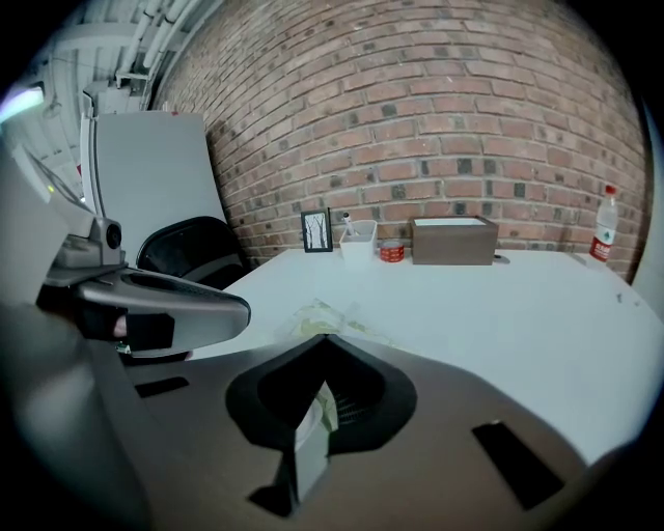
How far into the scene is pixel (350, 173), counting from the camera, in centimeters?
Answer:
It's roughly 43.7cm from the lens.
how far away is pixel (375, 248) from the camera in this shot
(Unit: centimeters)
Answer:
Estimated at 43.3cm.
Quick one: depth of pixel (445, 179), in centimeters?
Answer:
About 33.7cm from the camera.
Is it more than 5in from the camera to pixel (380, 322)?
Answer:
yep
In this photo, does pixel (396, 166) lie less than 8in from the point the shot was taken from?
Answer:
nope
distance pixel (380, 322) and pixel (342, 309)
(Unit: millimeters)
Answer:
72mm
